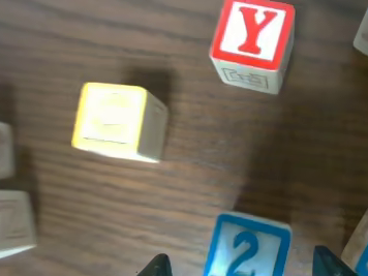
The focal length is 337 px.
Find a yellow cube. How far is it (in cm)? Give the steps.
Location: (118, 121)
Edge pixels: (77, 113), (166, 128)
Size in pixels = sqrt((166 - 77)**2 + (128 - 113)**2) = 90 px
True size ~ 4.1 cm
Depth = focal length * true size / size in pixels = 337 * 4.1 / 90 = 15.4 cm
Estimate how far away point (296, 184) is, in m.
0.158
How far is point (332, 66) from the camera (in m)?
0.163
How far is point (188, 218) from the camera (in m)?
0.163
